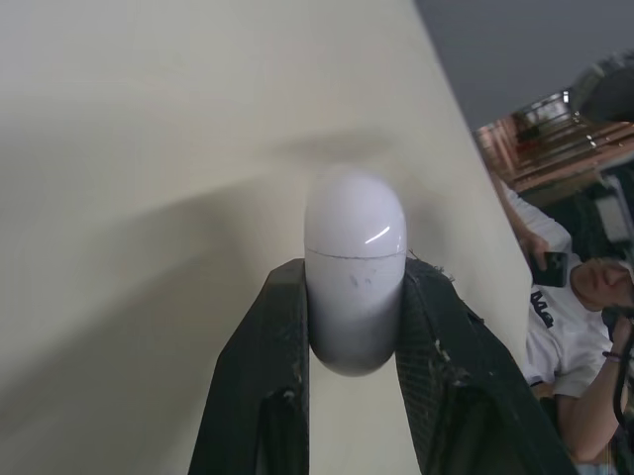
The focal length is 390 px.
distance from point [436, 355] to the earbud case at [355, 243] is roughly 0.024 m
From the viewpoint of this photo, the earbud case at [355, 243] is 0.074 m away.
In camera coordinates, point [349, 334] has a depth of 0.076 m.
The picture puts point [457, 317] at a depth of 0.068 m.
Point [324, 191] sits 0.079 m from the camera.
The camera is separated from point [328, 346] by 0.079 m.
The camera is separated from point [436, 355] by 0.063 m.
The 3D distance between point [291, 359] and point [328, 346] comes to 0.018 m.
